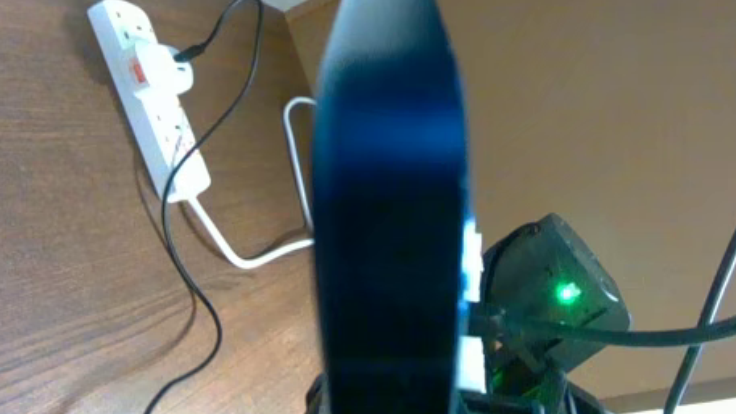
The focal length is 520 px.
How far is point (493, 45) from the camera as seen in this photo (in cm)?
83.5

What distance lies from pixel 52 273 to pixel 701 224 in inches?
31.08

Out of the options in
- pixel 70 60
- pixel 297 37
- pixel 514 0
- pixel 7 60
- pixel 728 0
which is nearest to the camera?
pixel 7 60

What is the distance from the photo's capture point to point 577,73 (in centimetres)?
78.5

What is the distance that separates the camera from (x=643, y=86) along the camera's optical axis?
0.748 metres

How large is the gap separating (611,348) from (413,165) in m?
0.879

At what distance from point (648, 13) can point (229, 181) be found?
0.642 metres

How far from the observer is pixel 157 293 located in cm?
49.0

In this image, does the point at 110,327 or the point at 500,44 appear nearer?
the point at 110,327

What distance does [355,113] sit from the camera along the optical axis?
0.046 metres

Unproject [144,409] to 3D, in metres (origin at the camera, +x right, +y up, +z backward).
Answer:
(-0.182, -0.165, -0.437)

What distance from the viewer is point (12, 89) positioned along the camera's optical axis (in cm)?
42.3

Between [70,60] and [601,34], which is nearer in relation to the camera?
[70,60]

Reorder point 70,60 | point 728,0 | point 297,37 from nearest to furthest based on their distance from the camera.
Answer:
point 70,60 → point 728,0 → point 297,37

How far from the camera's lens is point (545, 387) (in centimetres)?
26.9

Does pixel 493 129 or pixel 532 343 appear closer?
pixel 532 343

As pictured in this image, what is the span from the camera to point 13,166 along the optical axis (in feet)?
1.326

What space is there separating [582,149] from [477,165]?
0.166 metres

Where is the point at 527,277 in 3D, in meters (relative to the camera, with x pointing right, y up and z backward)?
(0.081, -0.036, -0.261)

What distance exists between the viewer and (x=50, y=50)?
18.44 inches

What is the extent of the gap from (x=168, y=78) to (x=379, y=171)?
524 millimetres

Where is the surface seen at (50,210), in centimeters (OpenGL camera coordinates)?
(-24.8, -0.2, -42.0)
